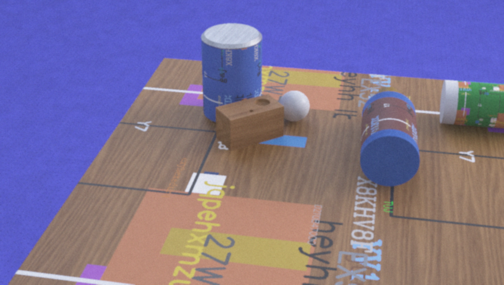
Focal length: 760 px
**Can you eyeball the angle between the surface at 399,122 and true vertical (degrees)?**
About 76°

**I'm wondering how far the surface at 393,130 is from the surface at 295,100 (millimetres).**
About 163 millimetres

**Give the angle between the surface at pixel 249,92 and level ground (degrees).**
About 90°

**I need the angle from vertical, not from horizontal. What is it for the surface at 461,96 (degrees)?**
About 44°

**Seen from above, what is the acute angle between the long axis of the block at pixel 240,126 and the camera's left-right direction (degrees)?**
About 30°

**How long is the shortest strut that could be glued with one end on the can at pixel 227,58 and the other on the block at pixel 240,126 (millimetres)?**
About 7 millimetres

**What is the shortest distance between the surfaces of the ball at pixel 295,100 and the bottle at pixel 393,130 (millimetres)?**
About 70 millimetres

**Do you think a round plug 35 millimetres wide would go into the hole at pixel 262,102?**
No

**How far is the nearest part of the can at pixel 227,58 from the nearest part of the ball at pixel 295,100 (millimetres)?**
About 23 millimetres

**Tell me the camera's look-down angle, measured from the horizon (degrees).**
About 30°

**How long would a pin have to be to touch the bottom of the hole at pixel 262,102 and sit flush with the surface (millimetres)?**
About 4 millimetres

